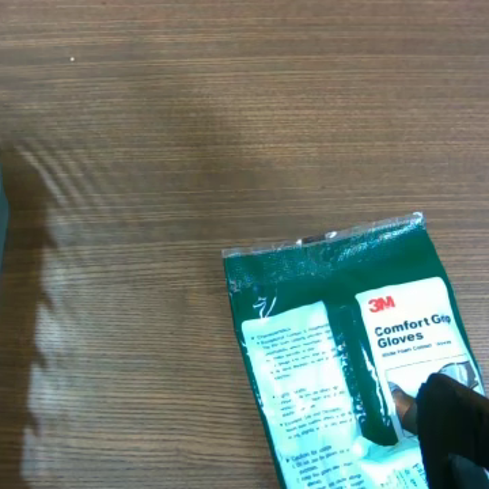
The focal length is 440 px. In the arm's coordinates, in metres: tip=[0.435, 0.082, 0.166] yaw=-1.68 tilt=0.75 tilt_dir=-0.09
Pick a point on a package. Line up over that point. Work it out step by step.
Package: at (348, 321)
Spot straight below the gripper: (193, 386)
Error right in the picture ≈ 0.091 m
Error up in the picture ≈ 0.038 m
Picture right, in the arm's axes = (cos(yaw), sin(yaw)) = (cos(-1.68), sin(-1.68)) = (-0.109, -0.994)
Picture up, in the arm's axes = (-sin(yaw), cos(yaw)) = (0.994, -0.109)
Move = error right × picture right + error up × picture up = 0.091 × (-0.109, -0.994) + 0.038 × (0.994, -0.109) = (0.028, -0.095) m
Goal = tip + move = (0.435, 0.082) + (0.028, -0.095) = (0.463, -0.013) m
Distance to move = √(0.028² + (-0.095)²) = 0.099 m
Already lined up (within 0.02 m)? 0.099 ≥ 0.02, so no
